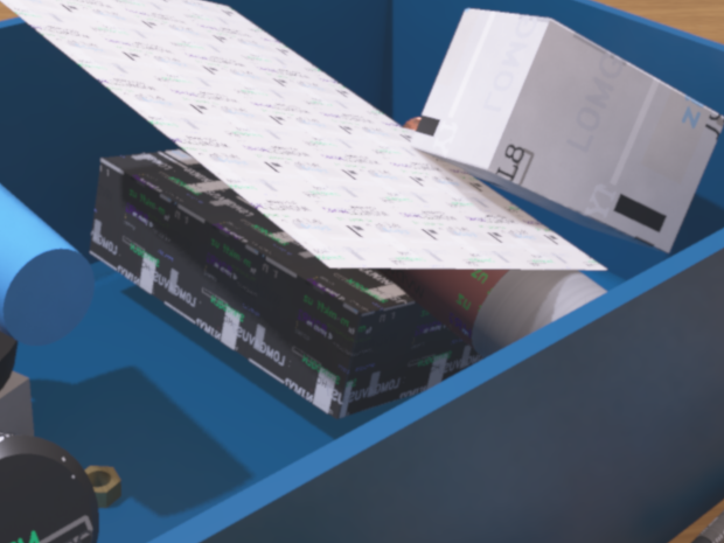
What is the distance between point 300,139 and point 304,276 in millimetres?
84

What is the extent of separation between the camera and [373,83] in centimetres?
94.7

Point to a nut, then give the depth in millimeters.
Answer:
(105, 485), 639 millimeters

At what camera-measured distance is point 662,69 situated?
0.777 meters

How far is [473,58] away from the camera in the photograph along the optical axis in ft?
2.136

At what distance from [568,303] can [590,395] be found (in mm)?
85

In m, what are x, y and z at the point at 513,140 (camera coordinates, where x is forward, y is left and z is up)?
(0.617, -0.071, 0.062)

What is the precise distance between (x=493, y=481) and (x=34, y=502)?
166mm

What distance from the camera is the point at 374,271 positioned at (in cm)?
67.4

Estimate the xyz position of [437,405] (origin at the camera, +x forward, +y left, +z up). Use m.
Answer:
(0.433, -0.025, -0.045)

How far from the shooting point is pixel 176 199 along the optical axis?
2.342ft

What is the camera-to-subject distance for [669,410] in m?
0.570

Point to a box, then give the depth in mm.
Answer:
(568, 126), 631 mm

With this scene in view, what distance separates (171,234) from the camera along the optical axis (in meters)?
0.716

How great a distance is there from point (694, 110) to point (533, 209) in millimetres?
229

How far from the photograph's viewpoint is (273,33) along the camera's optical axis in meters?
0.856
